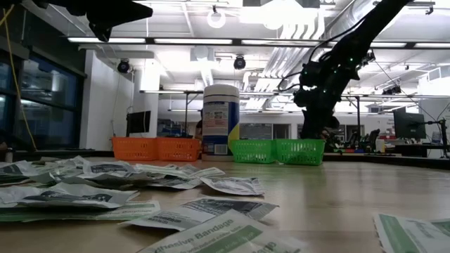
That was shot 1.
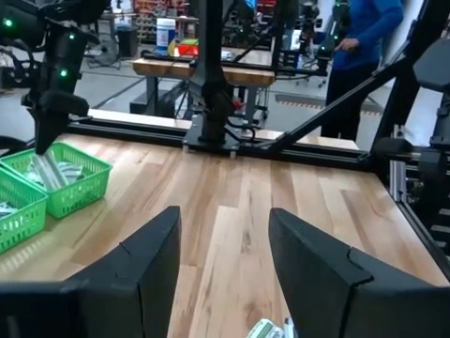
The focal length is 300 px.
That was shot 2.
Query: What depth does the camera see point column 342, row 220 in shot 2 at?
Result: 50.7cm
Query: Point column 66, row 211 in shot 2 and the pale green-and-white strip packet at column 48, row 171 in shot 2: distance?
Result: 7.8cm
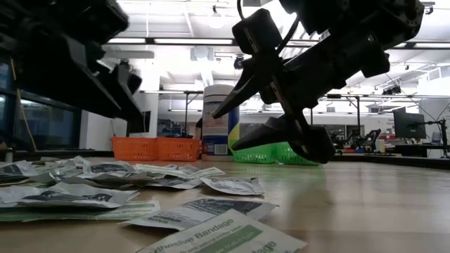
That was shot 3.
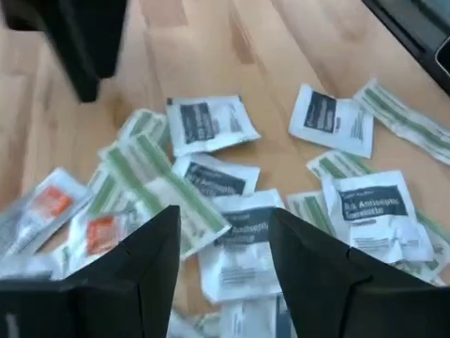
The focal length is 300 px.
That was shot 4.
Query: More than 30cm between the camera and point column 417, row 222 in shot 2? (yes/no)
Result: yes
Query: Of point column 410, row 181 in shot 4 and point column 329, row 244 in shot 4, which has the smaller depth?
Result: point column 329, row 244 in shot 4
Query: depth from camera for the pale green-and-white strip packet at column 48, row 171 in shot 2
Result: 46.1cm
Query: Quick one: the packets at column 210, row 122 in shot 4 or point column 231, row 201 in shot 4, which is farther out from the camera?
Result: the packets at column 210, row 122 in shot 4
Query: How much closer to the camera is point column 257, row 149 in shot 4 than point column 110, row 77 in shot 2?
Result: 447.0cm
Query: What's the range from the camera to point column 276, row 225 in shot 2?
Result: 10.0cm
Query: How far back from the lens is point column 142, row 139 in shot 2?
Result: 70.5cm
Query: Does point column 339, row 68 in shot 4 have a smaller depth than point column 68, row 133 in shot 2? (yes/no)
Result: yes
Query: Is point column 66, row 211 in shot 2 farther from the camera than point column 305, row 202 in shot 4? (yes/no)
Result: yes
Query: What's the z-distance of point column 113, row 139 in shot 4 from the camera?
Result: 20.0cm
